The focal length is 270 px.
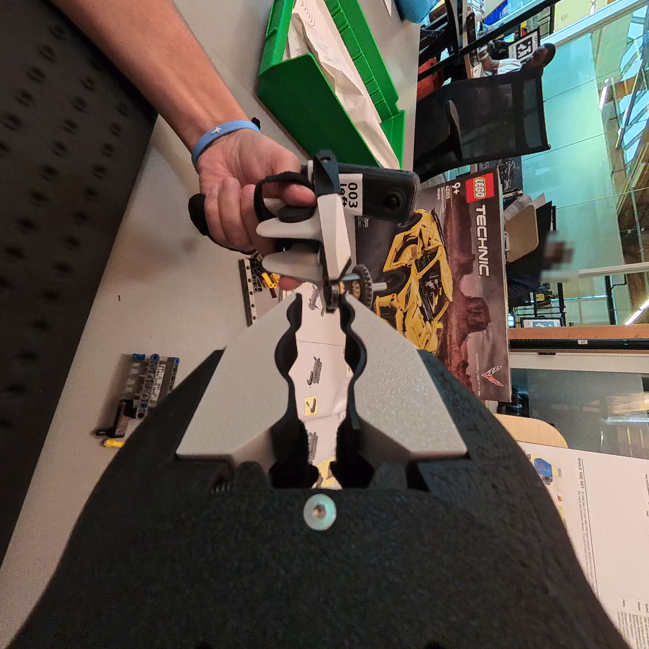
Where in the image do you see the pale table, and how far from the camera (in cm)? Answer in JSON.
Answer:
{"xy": [158, 281], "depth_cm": 26.8}

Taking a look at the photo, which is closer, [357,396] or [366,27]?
[357,396]

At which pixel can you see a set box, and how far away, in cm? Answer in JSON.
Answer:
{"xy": [453, 281], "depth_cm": 47.6}

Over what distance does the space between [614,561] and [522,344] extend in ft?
3.861

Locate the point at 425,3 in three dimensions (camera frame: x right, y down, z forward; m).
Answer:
(0.303, -0.966, 0.821)

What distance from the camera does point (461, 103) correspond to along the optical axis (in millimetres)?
1251

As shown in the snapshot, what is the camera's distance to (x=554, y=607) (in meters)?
0.039

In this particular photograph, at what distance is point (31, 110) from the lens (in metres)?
0.187

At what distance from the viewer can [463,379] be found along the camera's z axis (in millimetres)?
467

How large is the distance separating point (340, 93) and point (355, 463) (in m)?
0.510

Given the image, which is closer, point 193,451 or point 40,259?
point 193,451

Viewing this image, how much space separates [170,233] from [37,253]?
0.109 meters

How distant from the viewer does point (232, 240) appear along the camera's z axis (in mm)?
223

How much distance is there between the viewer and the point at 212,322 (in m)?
0.312

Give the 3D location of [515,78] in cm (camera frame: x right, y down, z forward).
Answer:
(85.9, -110.9, 122.6)

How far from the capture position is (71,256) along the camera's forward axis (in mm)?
201

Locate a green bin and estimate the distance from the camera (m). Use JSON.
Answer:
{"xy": [316, 102], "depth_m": 0.366}

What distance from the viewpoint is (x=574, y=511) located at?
16.61 inches

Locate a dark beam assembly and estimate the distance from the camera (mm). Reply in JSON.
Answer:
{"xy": [147, 386], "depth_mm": 236}

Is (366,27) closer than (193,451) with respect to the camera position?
No

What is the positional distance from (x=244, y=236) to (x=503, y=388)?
17.56 inches
